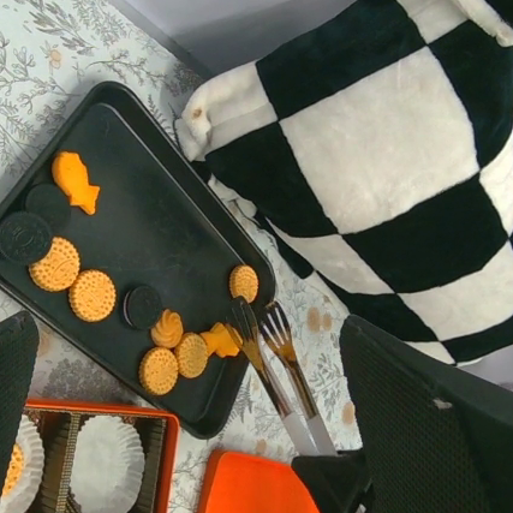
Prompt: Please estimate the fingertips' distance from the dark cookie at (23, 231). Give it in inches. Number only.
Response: 12.4

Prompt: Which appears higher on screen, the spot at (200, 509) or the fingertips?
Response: The fingertips.

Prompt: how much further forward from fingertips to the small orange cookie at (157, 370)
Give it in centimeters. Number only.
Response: 16.9

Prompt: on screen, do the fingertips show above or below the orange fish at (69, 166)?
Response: Below.

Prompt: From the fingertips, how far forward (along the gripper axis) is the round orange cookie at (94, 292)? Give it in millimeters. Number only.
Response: 202

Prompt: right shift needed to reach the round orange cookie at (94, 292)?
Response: No.

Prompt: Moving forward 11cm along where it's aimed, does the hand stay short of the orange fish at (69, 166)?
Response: Yes.

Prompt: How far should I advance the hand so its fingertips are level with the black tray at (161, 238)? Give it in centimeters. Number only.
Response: 29.5

